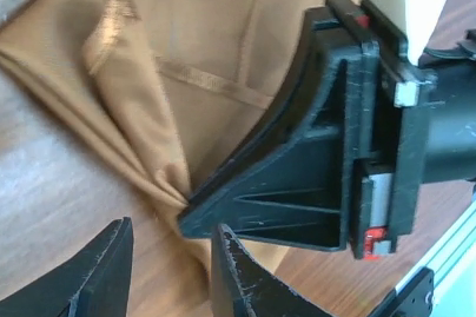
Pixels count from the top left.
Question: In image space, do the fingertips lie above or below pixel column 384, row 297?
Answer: In the image, the fingertips are above pixel column 384, row 297.

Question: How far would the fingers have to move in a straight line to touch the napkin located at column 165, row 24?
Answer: 0.125 m, roughly.

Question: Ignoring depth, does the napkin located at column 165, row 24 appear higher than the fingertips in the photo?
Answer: Yes.

